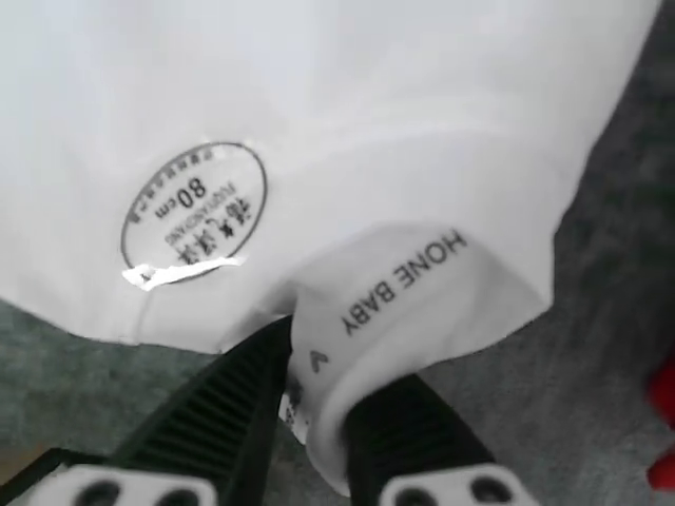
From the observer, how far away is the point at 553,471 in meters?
0.15

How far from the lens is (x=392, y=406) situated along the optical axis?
9.8 centimetres

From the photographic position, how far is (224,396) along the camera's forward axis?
97mm

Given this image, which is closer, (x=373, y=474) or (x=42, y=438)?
(x=373, y=474)

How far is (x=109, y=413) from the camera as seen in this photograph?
0.475 feet

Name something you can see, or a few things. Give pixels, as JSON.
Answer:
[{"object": "round printed stamp", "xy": [193, 216]}, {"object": "sewn-in label", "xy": [405, 279]}]

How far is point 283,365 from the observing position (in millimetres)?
112

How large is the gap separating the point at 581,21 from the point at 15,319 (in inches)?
6.10

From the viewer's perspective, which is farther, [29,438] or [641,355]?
[29,438]

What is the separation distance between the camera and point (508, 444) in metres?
0.15

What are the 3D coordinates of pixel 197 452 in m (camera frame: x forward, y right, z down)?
(0.083, -0.026, 0.035)

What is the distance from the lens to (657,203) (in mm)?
110

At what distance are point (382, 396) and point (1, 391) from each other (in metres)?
0.12

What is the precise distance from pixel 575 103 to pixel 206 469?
10.1 cm

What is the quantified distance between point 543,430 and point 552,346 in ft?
0.10

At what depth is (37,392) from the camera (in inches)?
5.57

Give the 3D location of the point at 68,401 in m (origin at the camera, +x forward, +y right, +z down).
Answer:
(0.143, -0.084, 0.044)

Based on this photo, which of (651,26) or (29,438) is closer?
(651,26)
